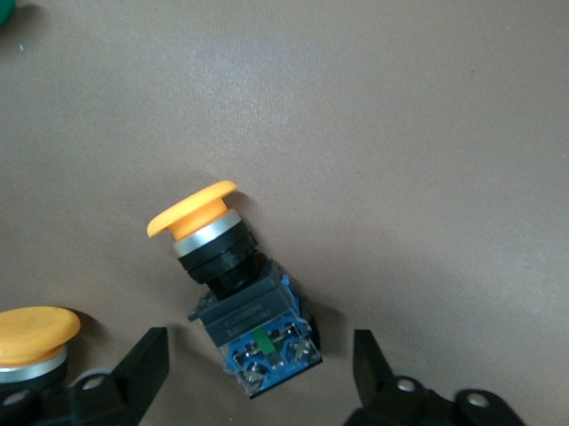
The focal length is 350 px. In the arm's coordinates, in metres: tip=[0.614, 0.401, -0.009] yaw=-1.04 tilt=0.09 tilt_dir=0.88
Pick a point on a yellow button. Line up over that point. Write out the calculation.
Yellow button: at (34, 333)
Spot straight below the gripper: (264, 339)
Error right in the image ≈ -0.090 m
Error up in the image ≈ 0.015 m
Image right, in the arm's axes = (cos(yaw), sin(yaw)) = (cos(-1.04), sin(-1.04)) = (0.506, -0.862)
Image up, in the arm's axes = (-sin(yaw), cos(yaw)) = (0.862, 0.506)
Move = error right * image right + error up * image up = -0.090 * (0.506, -0.862) + 0.015 * (0.862, 0.506) = (-0.033, 0.085) m
Goal = tip + move = (0.614, 0.401) + (-0.033, 0.085) = (0.581, 0.486) m
Distance to move = sqrt((-0.033)^2 + 0.085^2) = 0.091 m
Lined up already (within 0.02 m)? 0.091 >= 0.02, so no
